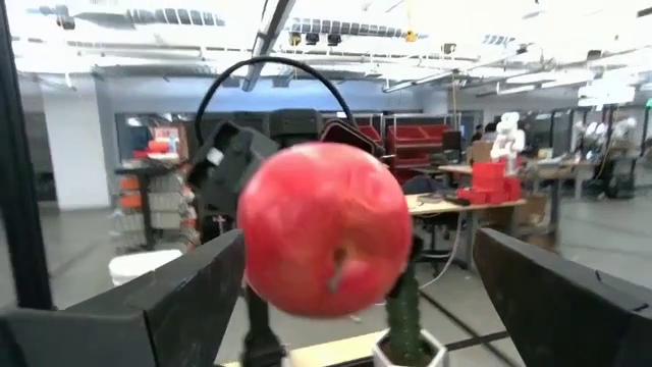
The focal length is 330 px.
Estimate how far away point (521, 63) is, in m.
5.47
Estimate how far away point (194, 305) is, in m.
0.07
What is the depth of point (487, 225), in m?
3.69
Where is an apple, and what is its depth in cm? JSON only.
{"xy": [325, 229], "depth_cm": 12.7}
